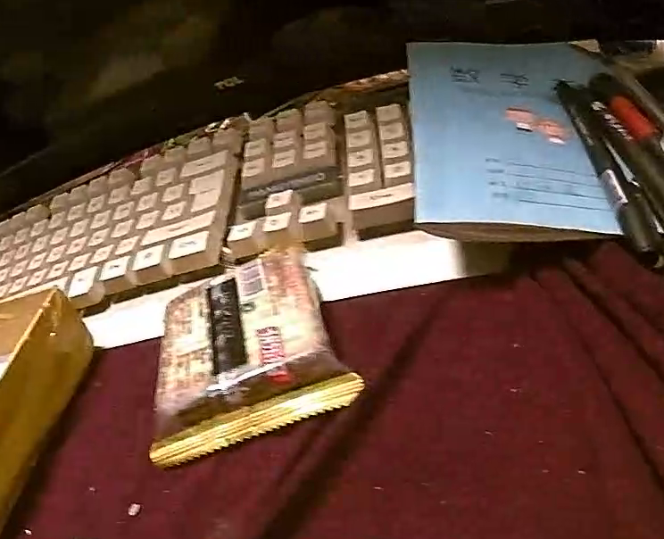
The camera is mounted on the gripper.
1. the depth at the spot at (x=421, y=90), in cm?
28.7 cm.
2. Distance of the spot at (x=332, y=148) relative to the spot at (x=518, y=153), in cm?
10.7 cm.
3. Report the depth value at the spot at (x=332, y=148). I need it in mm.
307 mm.
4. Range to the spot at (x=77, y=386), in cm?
25.1 cm.
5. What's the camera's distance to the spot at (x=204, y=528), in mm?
163 mm.
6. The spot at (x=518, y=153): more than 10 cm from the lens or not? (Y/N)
Y.
